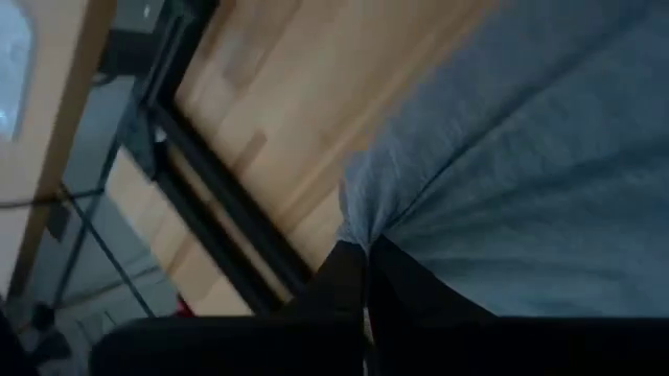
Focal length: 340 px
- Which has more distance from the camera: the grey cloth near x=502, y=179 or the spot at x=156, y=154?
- The spot at x=156, y=154 is the more distant one.
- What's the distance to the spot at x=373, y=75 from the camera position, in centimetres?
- 23.2 centimetres or so.
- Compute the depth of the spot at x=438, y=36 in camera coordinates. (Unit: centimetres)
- About 20.6 centimetres from the camera.
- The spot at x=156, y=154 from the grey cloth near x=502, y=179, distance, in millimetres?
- Best guess: 311 millimetres.
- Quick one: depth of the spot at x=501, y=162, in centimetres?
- It's roughly 20.0 centimetres from the lens.
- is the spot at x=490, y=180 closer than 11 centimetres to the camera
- nope
